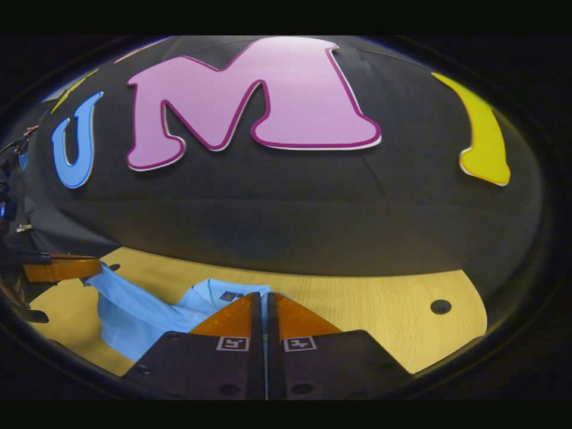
(1) distance from camera to the surface at x=393, y=282, in cm? Round it.
Solution: 36 centimeters
(2) Compute the depth of the surface at x=249, y=252 in camera coordinates. Report lengths in cm. Round it.
Solution: 38 centimeters
(3) What is the depth value of the surface at x=246, y=247, in cm? Round it.
Solution: 37 centimeters
